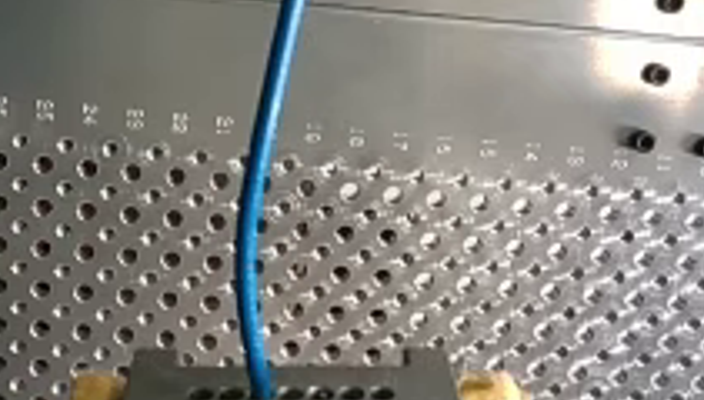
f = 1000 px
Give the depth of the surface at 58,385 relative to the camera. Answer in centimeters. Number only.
48

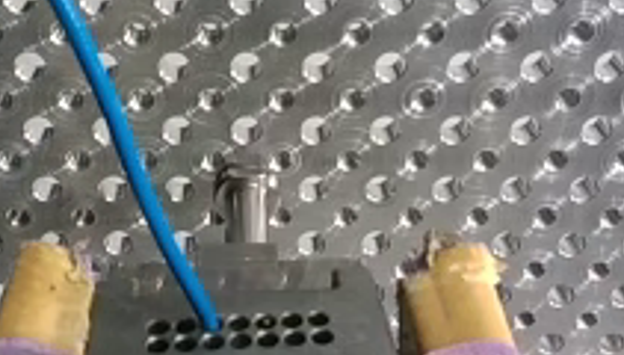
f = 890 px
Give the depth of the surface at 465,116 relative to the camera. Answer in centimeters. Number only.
26

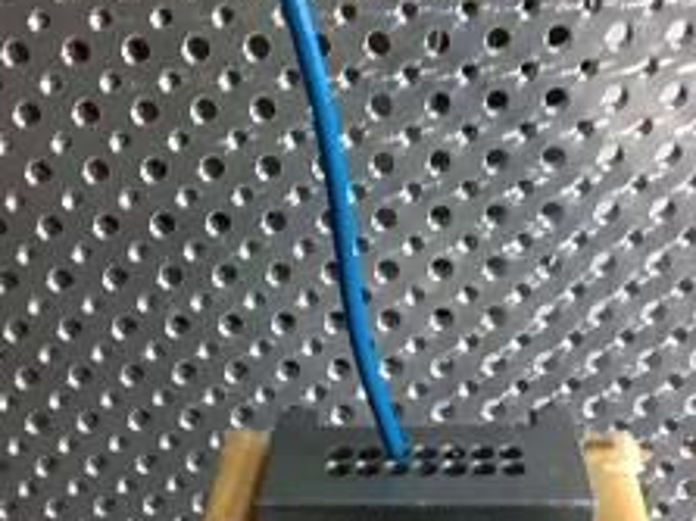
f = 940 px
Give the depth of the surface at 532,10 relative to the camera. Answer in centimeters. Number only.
31

